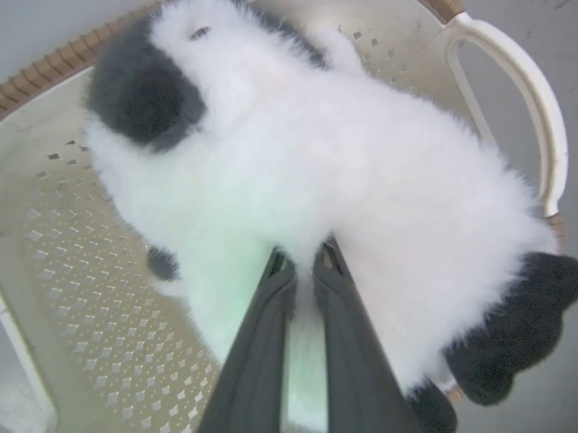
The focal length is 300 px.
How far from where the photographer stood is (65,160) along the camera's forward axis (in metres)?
0.226

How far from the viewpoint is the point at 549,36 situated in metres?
0.320

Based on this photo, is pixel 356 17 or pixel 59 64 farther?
pixel 356 17

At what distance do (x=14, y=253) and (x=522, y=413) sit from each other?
46.6cm

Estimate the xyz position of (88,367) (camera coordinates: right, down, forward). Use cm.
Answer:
(-11.8, 8.9, 17.4)

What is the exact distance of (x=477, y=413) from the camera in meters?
0.289

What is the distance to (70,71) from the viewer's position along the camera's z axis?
0.190 metres

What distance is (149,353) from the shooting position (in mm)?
202

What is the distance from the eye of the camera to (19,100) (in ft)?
0.601

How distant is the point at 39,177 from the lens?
0.672 ft

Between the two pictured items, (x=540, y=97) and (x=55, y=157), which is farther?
(x=55, y=157)

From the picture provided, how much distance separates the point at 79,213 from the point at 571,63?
0.528 metres

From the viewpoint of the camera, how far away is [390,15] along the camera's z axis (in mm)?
202

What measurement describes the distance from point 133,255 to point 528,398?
1.392 ft

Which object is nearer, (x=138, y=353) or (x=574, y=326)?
(x=138, y=353)

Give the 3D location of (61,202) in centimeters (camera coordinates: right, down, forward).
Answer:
(-16.1, -1.0, 21.7)

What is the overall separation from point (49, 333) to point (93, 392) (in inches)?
1.67

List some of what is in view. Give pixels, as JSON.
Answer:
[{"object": "plush laundry", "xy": [309, 150]}]
